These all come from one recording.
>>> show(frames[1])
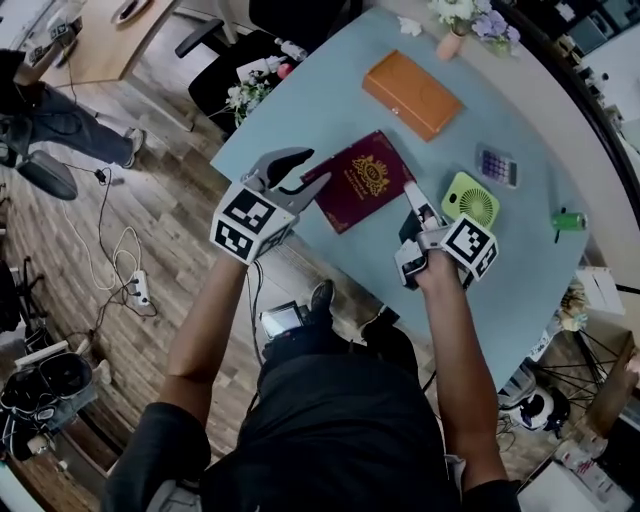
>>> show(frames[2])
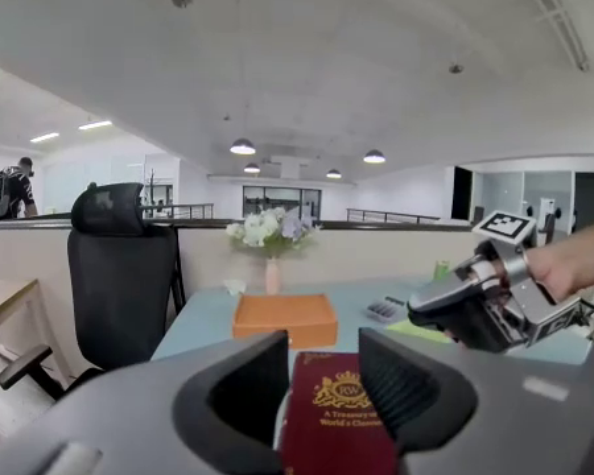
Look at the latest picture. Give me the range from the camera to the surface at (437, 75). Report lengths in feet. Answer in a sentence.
In camera coordinates, the surface at (437, 75) has a depth of 7.7 feet.

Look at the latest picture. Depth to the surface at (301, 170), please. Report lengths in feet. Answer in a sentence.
The estimated depth of the surface at (301, 170) from the camera is 22.7 feet.

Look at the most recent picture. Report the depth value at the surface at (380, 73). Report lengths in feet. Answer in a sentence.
The surface at (380, 73) is at a depth of 8.7 feet.

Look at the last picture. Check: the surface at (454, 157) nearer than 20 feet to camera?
yes

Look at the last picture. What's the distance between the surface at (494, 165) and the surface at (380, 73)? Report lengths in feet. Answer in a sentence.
As the crow flies, the surface at (494, 165) to the surface at (380, 73) is 12.1 feet.

